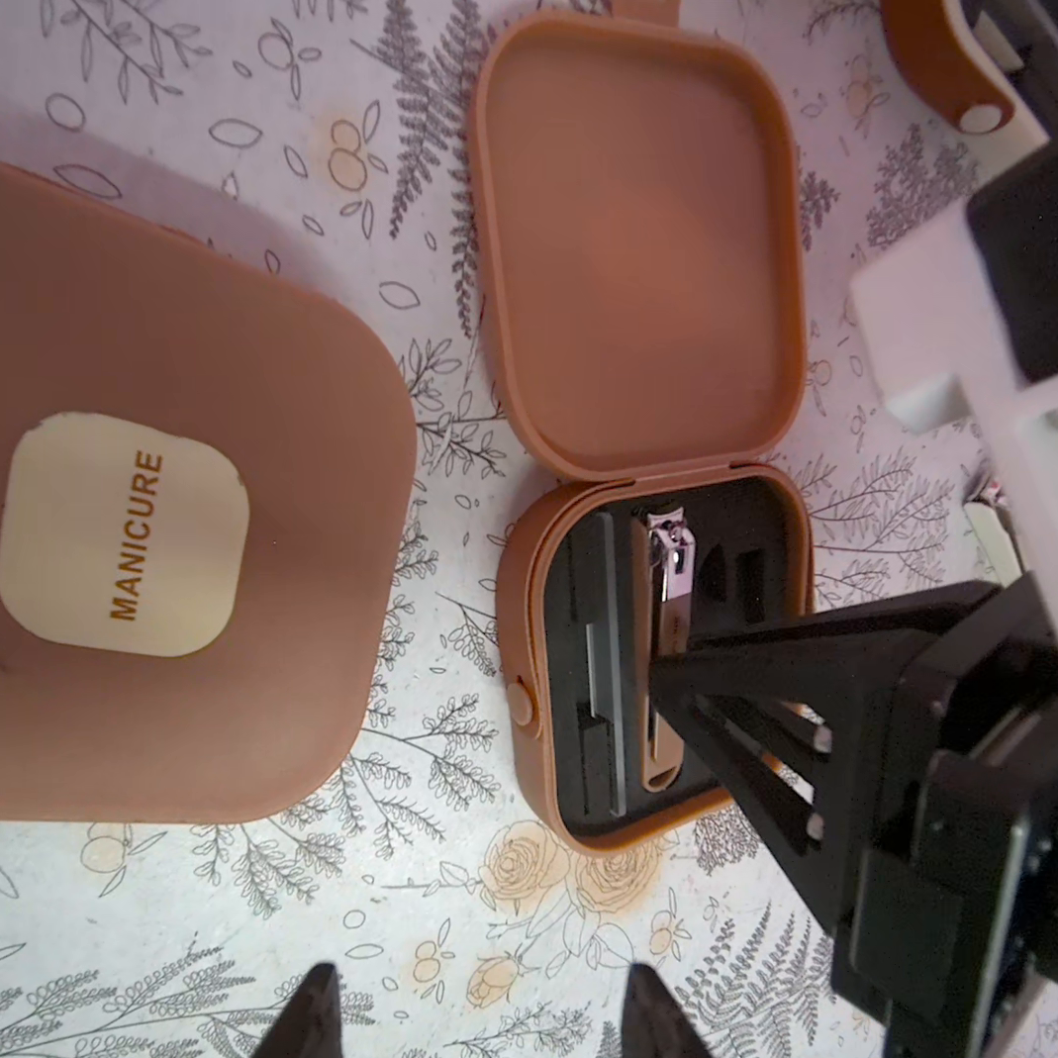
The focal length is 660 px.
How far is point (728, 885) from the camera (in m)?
0.26
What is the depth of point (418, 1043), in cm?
20.5
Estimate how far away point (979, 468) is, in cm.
27.5
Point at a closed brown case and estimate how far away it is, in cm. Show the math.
Position in the image: (54, 488)
Edges: (26, 819), (107, 207)
Size in pixels = sqrt((107 - 26)^2 + (819 - 207)^2) = 617 px
Physical size: about 10.3 cm
Distance = focal length * physical size / size in pixels = 660 * 10.3 / 617 = 11.0 cm
